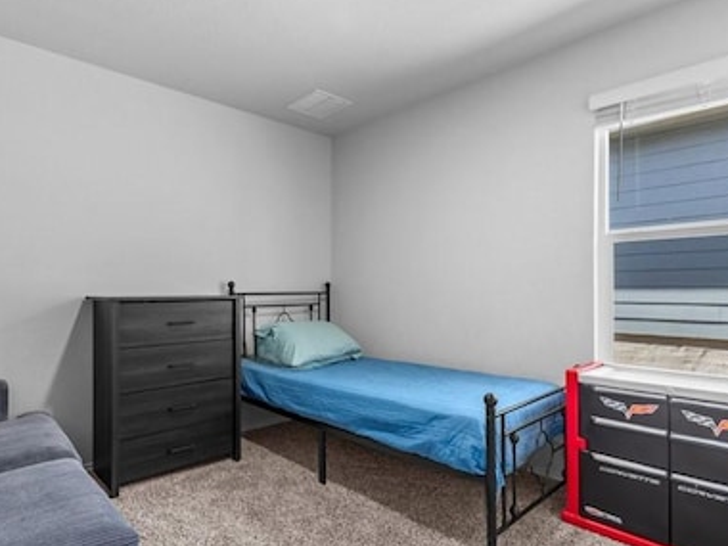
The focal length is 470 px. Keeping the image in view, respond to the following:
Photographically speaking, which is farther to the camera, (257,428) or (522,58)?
(257,428)

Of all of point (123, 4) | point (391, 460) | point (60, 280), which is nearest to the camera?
point (123, 4)

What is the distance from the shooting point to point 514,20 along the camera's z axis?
267 centimetres

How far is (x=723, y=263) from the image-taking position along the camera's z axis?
8.47ft

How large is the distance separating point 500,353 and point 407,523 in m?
1.31

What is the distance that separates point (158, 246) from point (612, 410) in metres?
2.84

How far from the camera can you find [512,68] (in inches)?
127

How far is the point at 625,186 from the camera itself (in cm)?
286

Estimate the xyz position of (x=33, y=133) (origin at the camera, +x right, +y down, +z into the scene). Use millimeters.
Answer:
(-1985, -836, 2565)

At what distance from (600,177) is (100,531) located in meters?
2.94

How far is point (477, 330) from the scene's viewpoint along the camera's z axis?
10.9 feet

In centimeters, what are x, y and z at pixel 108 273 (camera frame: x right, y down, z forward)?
(-171, 0, 289)

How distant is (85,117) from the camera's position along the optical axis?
2.79 meters

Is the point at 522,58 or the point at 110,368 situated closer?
the point at 110,368

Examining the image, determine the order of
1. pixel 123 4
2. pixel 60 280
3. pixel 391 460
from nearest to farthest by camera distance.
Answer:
pixel 123 4, pixel 60 280, pixel 391 460

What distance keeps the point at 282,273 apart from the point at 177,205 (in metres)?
1.08

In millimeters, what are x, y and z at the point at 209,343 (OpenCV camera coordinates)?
(-1016, 463, 2903)

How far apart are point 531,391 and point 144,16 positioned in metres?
2.86

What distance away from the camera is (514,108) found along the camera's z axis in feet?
10.5

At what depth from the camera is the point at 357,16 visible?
254cm

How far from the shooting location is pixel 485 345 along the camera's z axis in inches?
129

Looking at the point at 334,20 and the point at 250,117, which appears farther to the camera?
the point at 250,117

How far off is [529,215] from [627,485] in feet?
5.11
